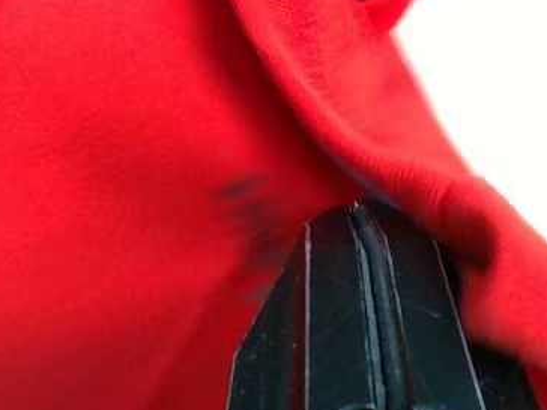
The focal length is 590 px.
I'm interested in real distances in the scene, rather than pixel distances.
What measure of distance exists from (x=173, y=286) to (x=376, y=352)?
0.153 feet

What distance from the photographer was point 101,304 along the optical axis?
9.8 cm

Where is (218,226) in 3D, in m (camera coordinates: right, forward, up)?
(-0.009, 0.100, -0.003)

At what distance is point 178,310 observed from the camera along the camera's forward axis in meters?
0.10

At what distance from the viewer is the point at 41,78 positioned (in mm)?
106

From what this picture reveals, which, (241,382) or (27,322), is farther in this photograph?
(27,322)

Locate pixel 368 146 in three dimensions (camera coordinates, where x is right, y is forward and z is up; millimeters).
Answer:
(14, 84, 8)

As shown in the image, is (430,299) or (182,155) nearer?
(430,299)

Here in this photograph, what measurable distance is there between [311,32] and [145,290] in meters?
0.05

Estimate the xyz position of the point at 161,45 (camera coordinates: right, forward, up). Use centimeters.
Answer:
(-1.9, 10.4, 2.8)

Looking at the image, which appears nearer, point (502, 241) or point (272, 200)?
point (502, 241)

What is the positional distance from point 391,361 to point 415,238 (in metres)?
0.02

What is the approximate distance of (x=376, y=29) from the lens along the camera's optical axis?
122mm

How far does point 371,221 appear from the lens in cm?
7.6

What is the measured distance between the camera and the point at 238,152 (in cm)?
10.1

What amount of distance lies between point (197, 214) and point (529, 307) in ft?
0.19

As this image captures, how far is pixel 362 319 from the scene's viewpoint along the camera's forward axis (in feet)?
0.20

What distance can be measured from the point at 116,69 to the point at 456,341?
74mm

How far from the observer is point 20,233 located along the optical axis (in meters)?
0.10

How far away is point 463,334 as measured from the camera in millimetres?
61

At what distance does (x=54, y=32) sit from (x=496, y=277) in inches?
3.39
